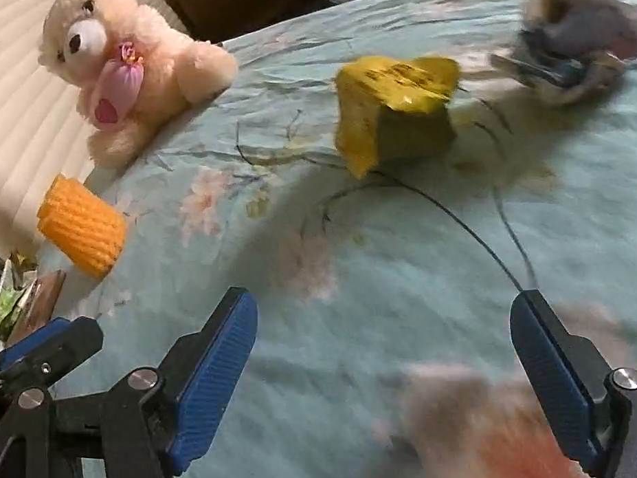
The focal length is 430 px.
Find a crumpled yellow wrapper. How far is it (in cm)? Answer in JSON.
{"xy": [396, 113], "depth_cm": 16.9}
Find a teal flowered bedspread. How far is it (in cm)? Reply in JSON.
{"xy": [612, 233], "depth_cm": 13.2}
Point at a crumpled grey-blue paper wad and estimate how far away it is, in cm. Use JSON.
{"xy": [578, 34], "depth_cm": 16.3}
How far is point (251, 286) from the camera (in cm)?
19.6
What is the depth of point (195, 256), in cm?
23.4
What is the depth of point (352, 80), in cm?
18.3
